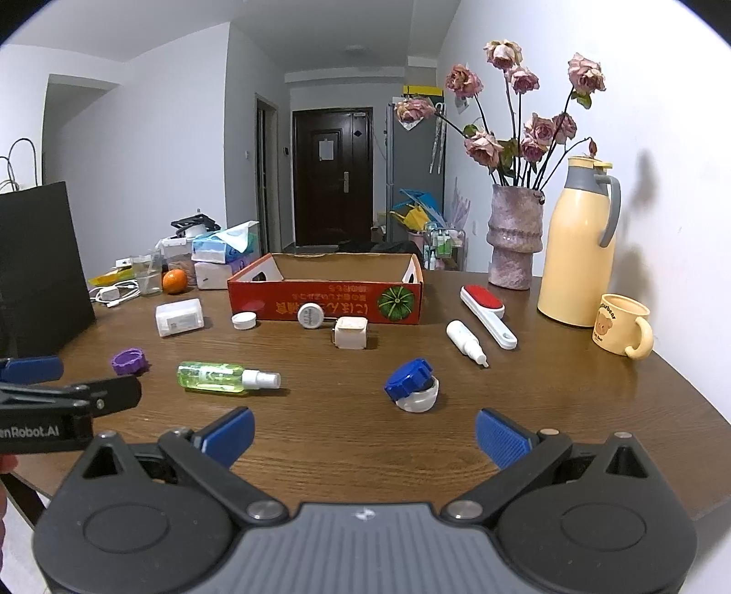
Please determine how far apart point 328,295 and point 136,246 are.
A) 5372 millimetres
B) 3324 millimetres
B) 3324 millimetres
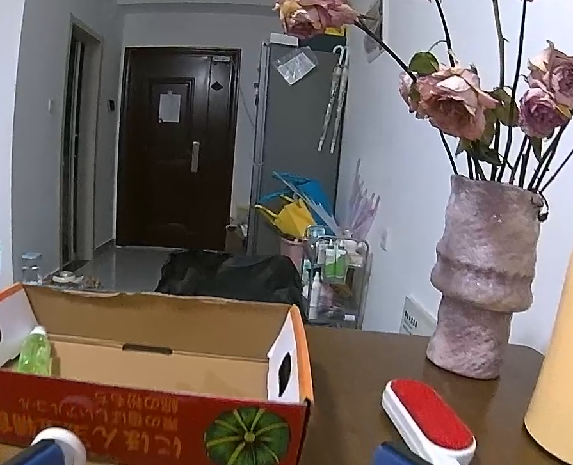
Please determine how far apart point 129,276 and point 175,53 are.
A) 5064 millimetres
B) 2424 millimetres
B) 2424 millimetres
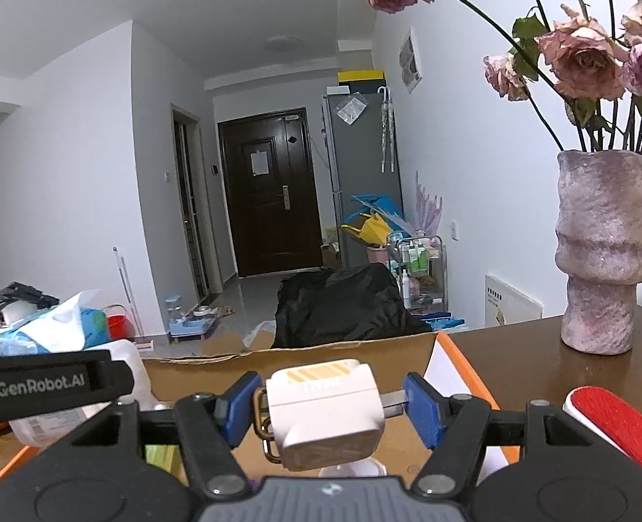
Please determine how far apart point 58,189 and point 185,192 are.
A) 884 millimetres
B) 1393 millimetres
B) 1393 millimetres
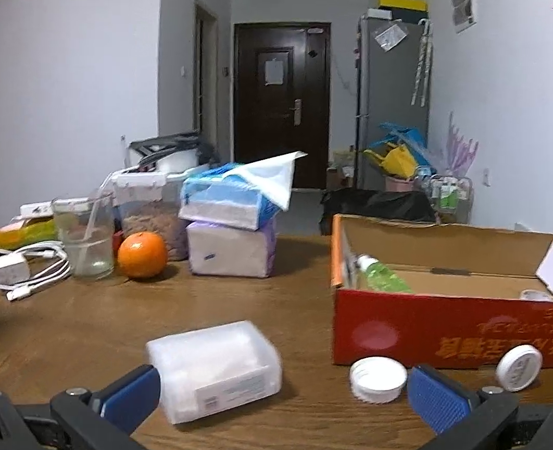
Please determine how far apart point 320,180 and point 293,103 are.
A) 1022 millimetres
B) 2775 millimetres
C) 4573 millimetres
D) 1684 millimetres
A) 1022 millimetres
